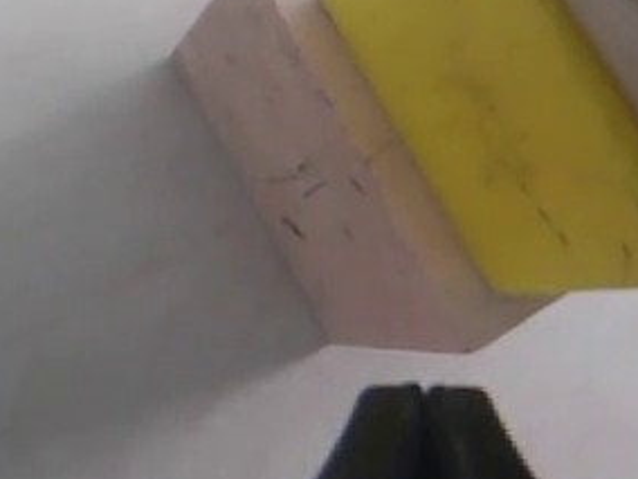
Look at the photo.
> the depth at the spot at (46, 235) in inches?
~9.6 inches.
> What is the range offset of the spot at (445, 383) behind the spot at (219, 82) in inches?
~1.5 inches.
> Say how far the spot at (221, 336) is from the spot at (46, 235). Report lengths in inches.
~1.7 inches.
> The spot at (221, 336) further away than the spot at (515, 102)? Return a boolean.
True
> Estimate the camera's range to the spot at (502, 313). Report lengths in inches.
~7.4 inches.
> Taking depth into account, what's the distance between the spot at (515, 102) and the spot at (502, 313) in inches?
~2.1 inches.
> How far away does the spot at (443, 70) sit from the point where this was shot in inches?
~6.2 inches.
